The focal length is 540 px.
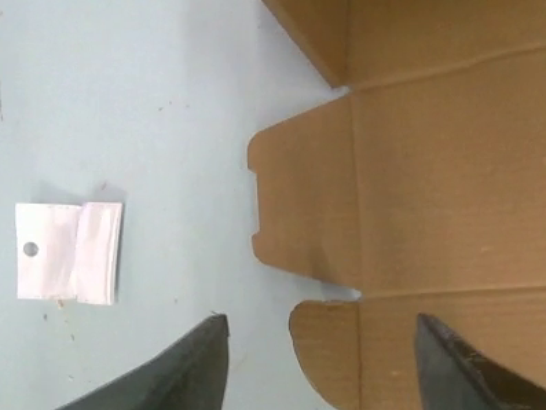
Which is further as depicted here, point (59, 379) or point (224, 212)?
point (59, 379)

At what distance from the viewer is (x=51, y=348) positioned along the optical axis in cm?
28.7

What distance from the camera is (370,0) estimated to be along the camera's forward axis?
227 mm

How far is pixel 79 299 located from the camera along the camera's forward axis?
277mm

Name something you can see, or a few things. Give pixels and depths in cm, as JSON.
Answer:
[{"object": "scrap", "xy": [70, 252], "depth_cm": 28.1}]

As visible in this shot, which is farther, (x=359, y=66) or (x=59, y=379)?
(x=59, y=379)

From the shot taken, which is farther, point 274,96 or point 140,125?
point 140,125

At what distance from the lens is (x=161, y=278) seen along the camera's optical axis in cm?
26.0

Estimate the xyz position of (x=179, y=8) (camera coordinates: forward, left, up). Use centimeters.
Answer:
(28.1, 4.6, 9.8)

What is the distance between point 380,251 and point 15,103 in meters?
0.24

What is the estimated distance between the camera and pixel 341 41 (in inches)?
8.93

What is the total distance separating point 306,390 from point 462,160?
0.11 meters

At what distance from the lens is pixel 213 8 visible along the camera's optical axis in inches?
10.64

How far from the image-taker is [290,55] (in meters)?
0.24

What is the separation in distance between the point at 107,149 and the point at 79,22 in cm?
7.9

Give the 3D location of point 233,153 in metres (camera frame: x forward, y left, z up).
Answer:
(0.252, 0.018, 0.023)

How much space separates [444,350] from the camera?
0.350ft

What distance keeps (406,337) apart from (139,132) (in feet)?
0.55
